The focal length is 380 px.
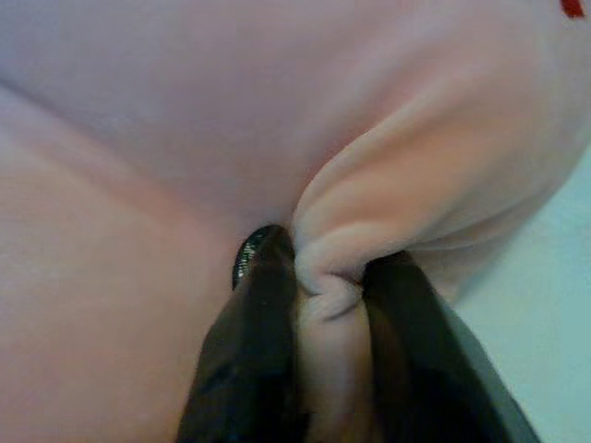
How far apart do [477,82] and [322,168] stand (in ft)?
0.111

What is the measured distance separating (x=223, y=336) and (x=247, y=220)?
4.2cm

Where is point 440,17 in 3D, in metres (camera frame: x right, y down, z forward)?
(0.029, -0.039, 0.073)

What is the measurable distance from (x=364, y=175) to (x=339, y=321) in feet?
0.094

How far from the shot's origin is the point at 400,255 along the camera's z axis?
75 millimetres

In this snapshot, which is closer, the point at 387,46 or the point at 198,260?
the point at 387,46

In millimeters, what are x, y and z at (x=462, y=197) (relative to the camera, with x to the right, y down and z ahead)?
(33, -4, 74)

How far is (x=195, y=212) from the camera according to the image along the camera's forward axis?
0.104 meters

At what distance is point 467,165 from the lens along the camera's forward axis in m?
0.073

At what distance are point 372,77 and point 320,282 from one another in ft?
0.143

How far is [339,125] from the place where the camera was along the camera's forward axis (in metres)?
0.083

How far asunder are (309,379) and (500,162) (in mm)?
57

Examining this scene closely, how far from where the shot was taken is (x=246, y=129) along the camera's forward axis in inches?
3.57

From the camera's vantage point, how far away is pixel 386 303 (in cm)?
6.8

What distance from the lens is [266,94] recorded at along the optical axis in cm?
8.6

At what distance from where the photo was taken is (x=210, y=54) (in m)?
0.084

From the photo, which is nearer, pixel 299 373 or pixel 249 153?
pixel 299 373

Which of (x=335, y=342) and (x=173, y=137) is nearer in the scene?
(x=335, y=342)

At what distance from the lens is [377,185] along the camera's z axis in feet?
0.239

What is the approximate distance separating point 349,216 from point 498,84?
0.039 m

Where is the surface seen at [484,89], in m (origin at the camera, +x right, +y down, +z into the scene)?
(0.037, -0.025, 0.072)
